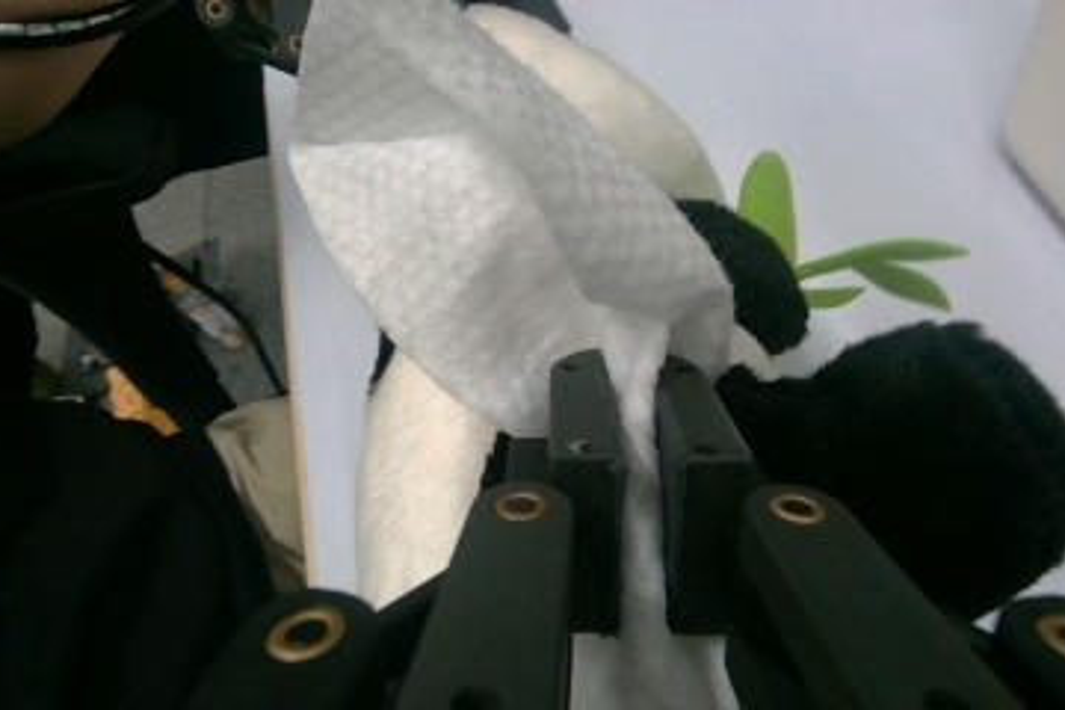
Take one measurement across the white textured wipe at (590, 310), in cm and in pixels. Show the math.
Real size ≈ 5.3 cm
Endpoints: (448, 391), (706, 246)
Apparent size = √((706 − 448)² + (391 − 246)²) = 296 px
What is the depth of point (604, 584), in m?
0.078
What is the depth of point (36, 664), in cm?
27.1
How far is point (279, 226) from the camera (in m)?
0.377
